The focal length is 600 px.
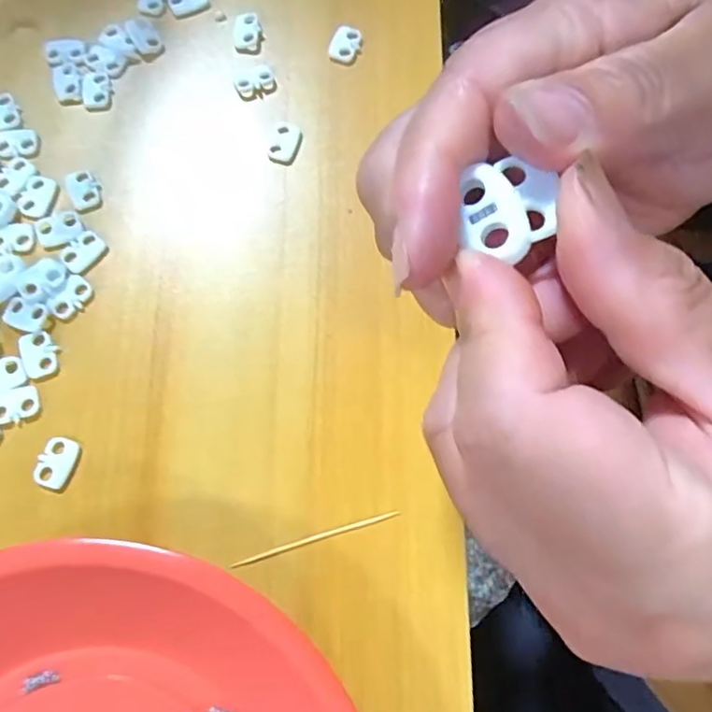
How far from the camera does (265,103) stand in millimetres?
275

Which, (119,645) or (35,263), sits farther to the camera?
(35,263)

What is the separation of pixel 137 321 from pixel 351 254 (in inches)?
3.59

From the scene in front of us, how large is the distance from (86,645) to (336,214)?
0.620 ft

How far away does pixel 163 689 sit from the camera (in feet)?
0.68

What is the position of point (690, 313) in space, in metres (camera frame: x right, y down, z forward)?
(0.058, -0.007, 0.105)

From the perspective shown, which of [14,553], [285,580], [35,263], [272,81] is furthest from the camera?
[272,81]

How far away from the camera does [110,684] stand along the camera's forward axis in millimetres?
208

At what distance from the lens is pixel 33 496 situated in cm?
22.5

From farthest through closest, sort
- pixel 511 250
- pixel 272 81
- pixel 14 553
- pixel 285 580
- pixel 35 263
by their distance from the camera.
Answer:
pixel 272 81
pixel 35 263
pixel 285 580
pixel 14 553
pixel 511 250

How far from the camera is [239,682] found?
0.684 feet

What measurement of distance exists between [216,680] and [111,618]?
0.04 m

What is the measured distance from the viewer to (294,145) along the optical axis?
0.27m

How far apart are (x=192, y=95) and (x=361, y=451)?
0.582ft

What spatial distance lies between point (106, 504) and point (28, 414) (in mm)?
48

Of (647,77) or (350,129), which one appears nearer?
(647,77)

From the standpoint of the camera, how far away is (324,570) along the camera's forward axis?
0.22 metres

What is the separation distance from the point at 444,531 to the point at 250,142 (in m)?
0.18

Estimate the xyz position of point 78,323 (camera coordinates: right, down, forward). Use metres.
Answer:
(-0.112, -0.013, 0.245)

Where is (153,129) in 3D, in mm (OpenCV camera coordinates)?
(-91, -101, 271)

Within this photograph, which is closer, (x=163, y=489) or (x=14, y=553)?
(x=14, y=553)

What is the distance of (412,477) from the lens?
0.749 feet

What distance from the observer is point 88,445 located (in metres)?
0.23
